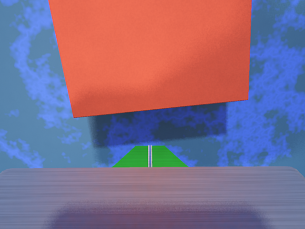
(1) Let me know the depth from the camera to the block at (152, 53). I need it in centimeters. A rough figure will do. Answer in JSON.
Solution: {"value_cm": 11}
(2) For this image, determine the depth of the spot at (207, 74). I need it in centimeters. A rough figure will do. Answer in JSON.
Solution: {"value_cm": 11}
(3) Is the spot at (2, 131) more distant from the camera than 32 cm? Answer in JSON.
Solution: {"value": false}
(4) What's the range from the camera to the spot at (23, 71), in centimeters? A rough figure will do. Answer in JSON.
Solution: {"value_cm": 14}
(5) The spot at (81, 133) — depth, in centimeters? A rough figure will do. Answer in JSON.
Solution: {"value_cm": 16}
